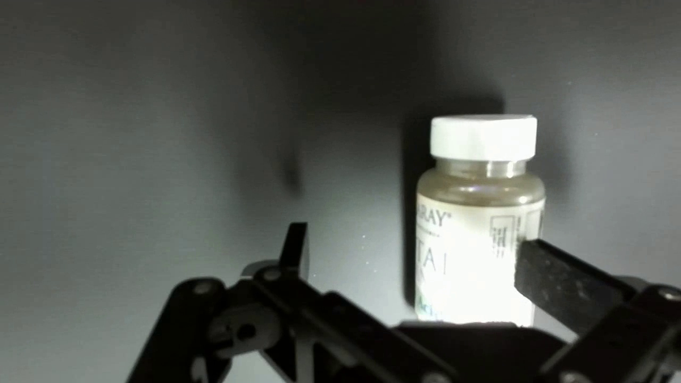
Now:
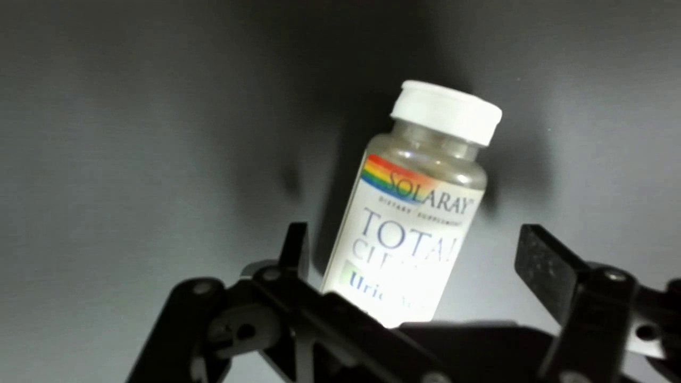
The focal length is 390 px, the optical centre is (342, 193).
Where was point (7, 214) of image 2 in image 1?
[52, 201]
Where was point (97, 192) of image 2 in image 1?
[143, 182]
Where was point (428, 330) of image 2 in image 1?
on the gripper
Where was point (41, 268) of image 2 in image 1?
[83, 257]
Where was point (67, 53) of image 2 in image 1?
[122, 42]
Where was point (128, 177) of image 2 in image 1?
[176, 168]
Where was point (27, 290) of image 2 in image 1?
[68, 277]
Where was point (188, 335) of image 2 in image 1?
on the gripper
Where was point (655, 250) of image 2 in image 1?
out of view
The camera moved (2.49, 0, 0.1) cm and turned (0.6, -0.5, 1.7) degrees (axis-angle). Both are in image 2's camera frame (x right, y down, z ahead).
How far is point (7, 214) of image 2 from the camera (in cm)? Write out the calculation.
In image 1: (52, 201)
Lens distortion: small
Corrected for the turn = (52, 201) rotated by (-0.6, 0.5, -1.7) degrees = (58, 214)
Disparity in x = 58 − 7 = 51 px
Pixels from centre = 58 − 342 = -284 px
Depth = (focal length × move right − pixels from centre × move ahead) ÷ disparity = (390 × 2.49 − (-284) × 0.1) ÷ 51 = (971.1 − (-28.4)) ÷ 51 = 999.5 ÷ 51 = 19.6 cm
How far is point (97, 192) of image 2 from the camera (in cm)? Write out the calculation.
In image 1: (143, 182)
Lens distortion: small
Corrected for the turn = (143, 182) rotated by (-0.6, 0.5, -1.7) degrees = (147, 192)
Disparity in x = 147 − 97 = 50 px
Pixels from centre = 147 − 342 = -195 px
Depth = (focal length × move right − pixels from centre × move ahead) ÷ disparity = (390 × 2.49 − (-195) × 0.1) ÷ 50 = (971.1 − (-19.5)) ÷ 50 = 990.6 ÷ 50 = 19.8 cm
